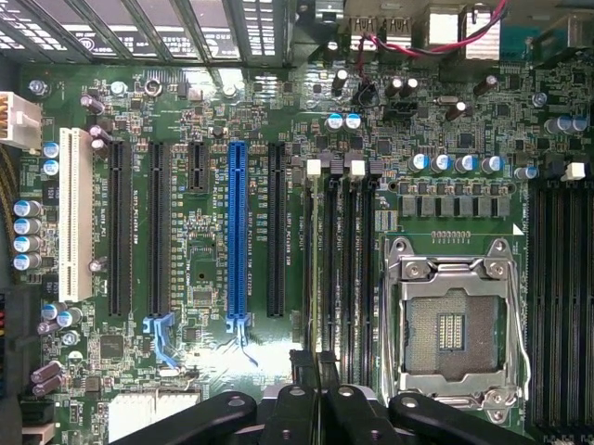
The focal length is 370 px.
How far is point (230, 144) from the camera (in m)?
0.193
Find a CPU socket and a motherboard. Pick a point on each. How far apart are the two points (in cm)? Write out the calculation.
CPU socket: at (458, 348), depth: about 20.2 cm
Motherboard: at (236, 218), depth: about 19.4 cm
Gap in the image plane: about 14.2 cm
Depth gap = 20.2 - 19.4 = 0.8 cm
Straight-line distance = sqrt(gap in the image plane^2 + depth gap^2) = sqrt(14.2^2 + 0.8^2) = 14.2 cm
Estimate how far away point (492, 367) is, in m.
0.202
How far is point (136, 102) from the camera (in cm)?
19.6
